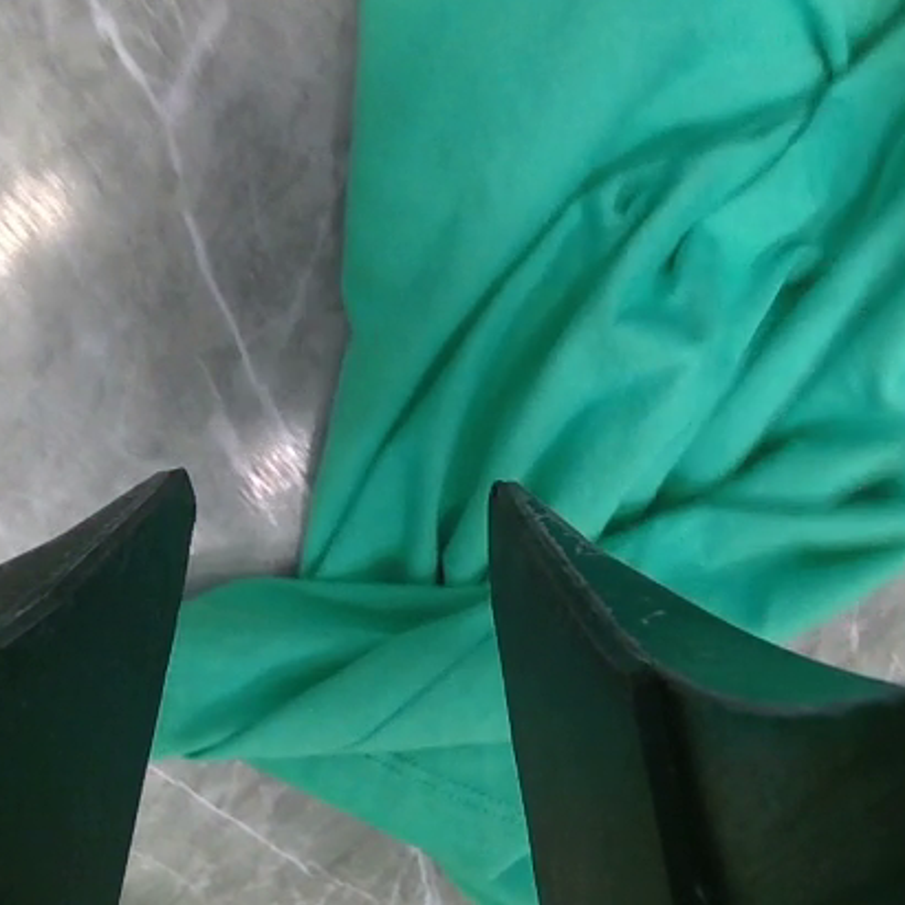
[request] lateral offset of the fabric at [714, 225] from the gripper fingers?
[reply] right by 8.9 centimeters
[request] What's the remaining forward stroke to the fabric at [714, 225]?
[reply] 8.7 centimeters
